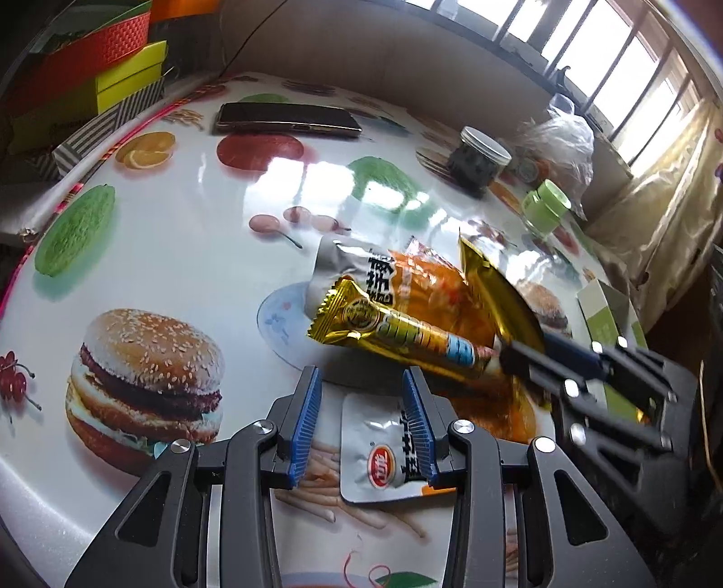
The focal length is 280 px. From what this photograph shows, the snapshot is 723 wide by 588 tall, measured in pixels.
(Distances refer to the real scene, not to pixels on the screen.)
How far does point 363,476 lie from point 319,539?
0.038 m

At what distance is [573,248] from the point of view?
34.9 cm

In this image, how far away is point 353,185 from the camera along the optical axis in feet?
0.727

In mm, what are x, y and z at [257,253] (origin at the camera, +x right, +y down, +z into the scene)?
(-61, -30, 157)

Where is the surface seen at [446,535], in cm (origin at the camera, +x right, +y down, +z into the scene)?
(4.6, 12.2, 10.3)

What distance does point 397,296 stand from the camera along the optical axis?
150 mm

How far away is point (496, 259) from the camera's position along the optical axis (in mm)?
236

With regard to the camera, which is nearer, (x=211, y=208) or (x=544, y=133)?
(x=211, y=208)

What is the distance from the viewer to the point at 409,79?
39.5 cm

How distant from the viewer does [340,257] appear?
0.152 meters

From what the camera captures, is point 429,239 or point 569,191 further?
point 569,191

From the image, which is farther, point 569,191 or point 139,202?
point 569,191

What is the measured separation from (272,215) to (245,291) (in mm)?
63

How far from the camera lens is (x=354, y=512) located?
102 millimetres

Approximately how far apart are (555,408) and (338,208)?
189mm

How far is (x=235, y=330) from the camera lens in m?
0.129

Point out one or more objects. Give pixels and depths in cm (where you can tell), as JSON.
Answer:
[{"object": "pouches", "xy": [429, 289], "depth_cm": 15.6}, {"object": "glossy table", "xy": [280, 181], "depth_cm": 19.7}, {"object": "window", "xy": [601, 63]}]

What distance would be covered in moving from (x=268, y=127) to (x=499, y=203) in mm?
292
